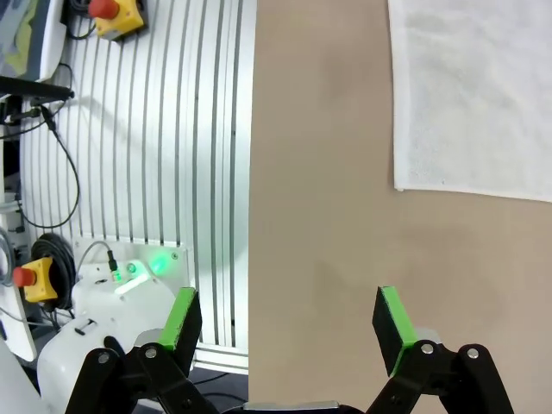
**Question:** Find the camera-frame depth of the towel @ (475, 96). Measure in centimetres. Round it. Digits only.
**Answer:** 27

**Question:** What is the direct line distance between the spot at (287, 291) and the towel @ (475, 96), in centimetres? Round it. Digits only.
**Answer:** 29

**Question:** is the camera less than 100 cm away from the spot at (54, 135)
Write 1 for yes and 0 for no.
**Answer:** 1

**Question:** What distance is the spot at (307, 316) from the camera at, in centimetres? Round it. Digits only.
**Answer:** 33

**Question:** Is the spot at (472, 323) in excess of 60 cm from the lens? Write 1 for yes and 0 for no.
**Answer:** 0

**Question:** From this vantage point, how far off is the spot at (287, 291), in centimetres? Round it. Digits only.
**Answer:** 33

